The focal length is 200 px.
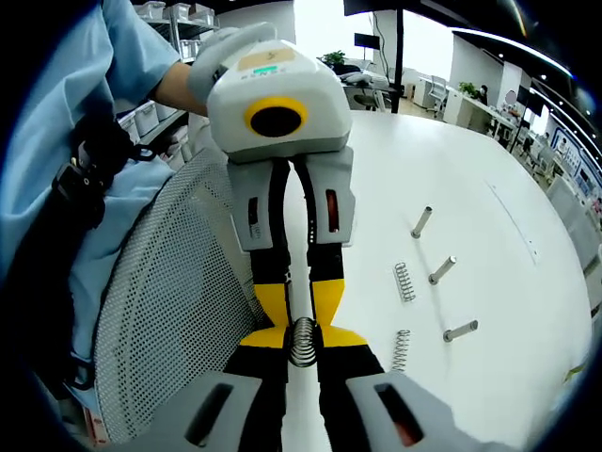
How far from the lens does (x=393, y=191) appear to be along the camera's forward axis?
35.0 centimetres

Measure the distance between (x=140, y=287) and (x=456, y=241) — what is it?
43.6 centimetres

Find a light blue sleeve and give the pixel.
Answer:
[122, 66]

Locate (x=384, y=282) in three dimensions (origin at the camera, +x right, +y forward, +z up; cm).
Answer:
(10.5, 24.1, -6.4)

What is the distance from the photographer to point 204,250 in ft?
0.683

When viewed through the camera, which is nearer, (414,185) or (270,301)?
(270,301)

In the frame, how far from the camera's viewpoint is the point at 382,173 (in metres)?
0.387

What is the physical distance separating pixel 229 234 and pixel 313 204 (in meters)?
0.164

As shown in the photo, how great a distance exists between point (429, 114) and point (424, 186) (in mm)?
4244

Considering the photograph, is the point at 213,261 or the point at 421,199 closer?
the point at 213,261

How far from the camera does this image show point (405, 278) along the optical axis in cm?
24.1

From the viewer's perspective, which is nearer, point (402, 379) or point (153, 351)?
point (402, 379)

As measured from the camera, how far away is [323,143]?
0.345 ft

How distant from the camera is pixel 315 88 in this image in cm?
6.3

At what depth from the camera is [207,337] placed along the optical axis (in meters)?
0.173

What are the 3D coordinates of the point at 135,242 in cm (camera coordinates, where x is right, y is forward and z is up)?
(-15.7, 13.5, -0.8)

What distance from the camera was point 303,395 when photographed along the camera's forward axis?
0.532ft

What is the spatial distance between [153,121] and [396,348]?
6.209ft
